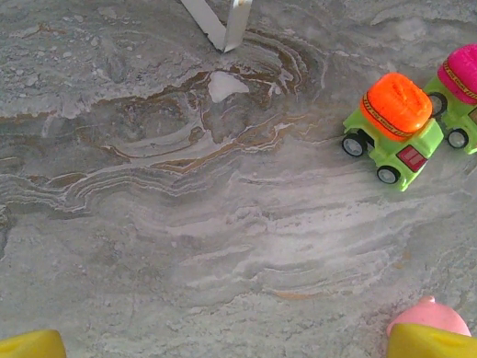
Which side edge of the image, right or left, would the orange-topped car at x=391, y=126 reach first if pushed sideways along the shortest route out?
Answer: right
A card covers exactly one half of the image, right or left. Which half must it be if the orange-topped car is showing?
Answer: left
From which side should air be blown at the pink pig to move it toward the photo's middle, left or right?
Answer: right
